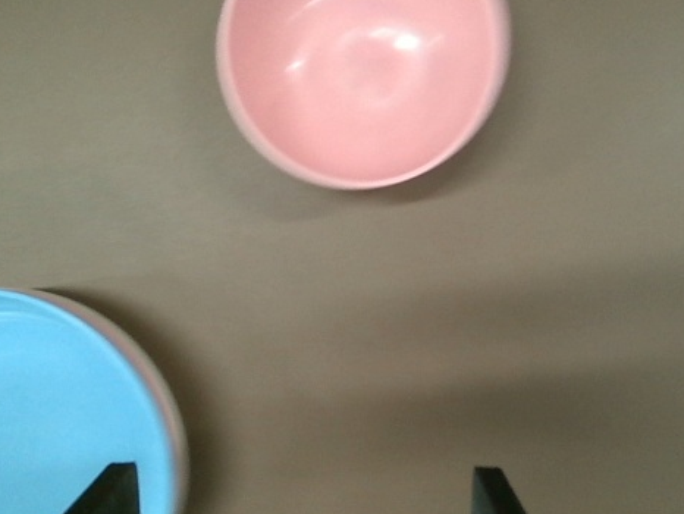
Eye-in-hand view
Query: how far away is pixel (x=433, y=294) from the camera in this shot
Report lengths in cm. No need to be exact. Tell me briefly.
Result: The range from the camera to pixel (x=433, y=294) is 33 centimeters.
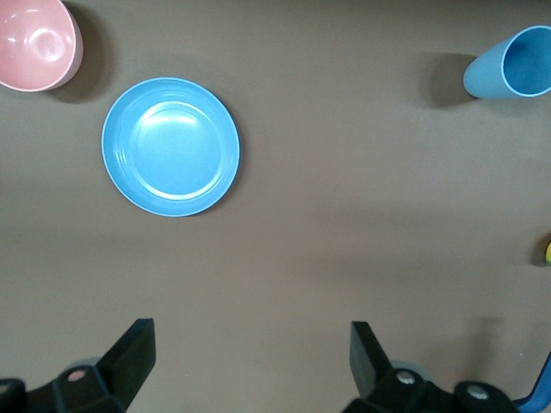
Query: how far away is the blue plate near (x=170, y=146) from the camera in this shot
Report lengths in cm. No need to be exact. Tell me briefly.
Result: The range from the camera to the blue plate near (x=170, y=146) is 50 centimeters.
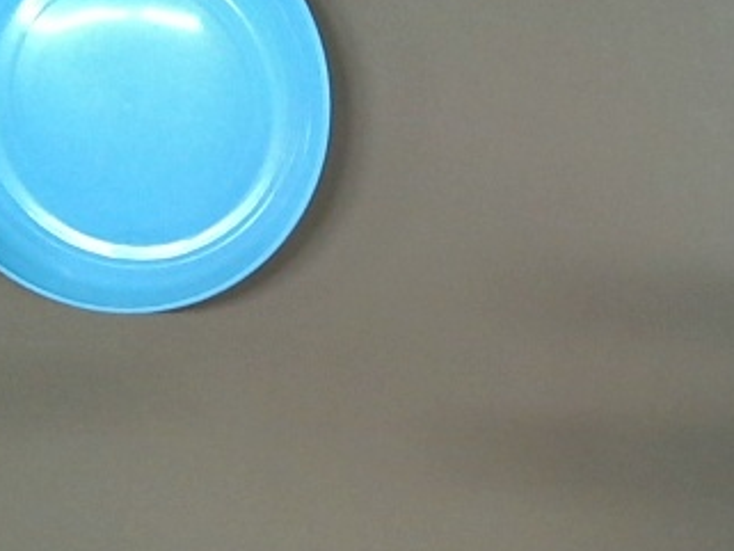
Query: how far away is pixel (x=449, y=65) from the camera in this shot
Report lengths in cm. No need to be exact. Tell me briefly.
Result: The range from the camera to pixel (x=449, y=65) is 42 centimeters.
